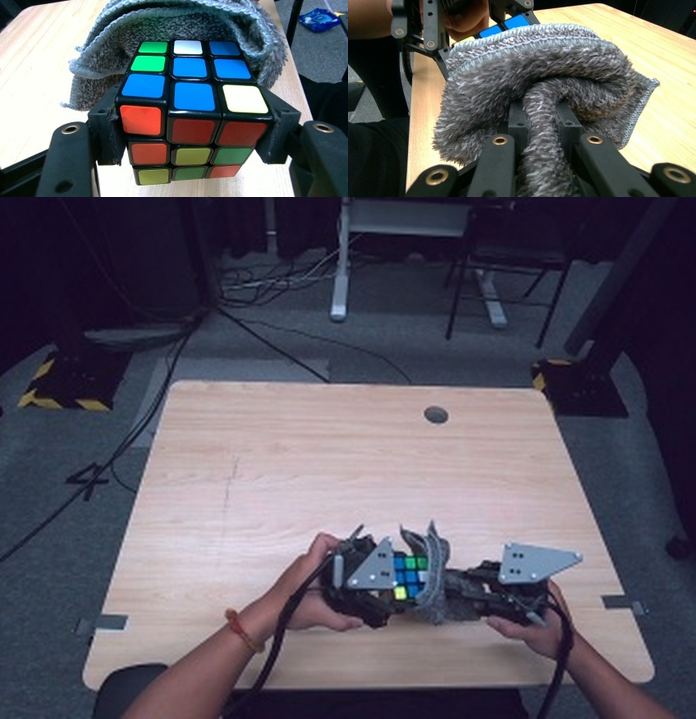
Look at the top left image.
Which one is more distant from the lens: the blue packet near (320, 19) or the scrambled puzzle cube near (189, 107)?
The blue packet

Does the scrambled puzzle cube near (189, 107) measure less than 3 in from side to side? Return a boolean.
True

